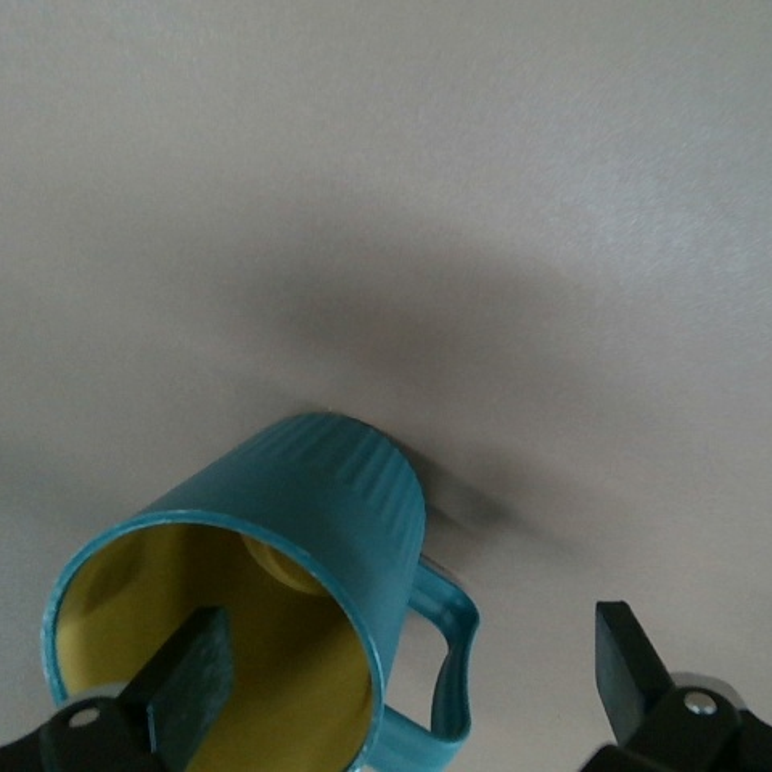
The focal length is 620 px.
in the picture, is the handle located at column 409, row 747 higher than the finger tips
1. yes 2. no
2. no
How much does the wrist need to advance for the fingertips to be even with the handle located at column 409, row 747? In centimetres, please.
0.6 cm.
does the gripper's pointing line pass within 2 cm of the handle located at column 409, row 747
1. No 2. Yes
1. No
